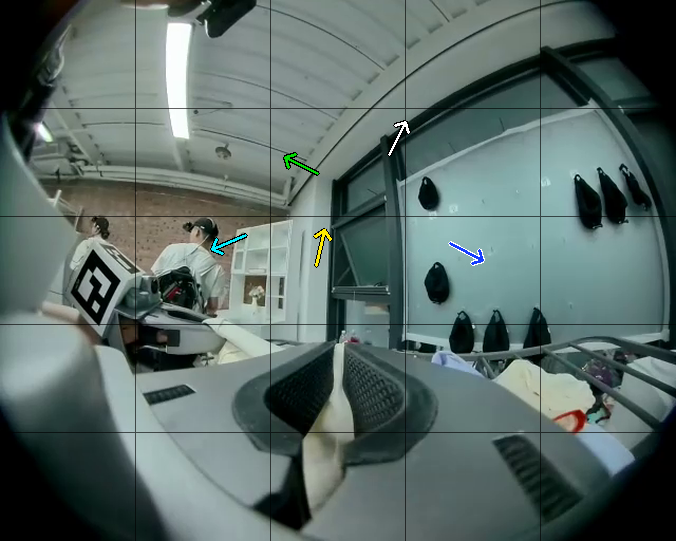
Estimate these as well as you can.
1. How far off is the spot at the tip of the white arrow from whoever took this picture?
approx. 1.12 metres
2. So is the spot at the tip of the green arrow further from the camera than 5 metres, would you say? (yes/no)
no
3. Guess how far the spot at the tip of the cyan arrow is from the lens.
approx. 2.01 metres
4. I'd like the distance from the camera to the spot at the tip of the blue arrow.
approx. 0.71 metres
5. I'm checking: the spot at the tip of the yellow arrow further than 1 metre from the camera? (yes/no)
yes
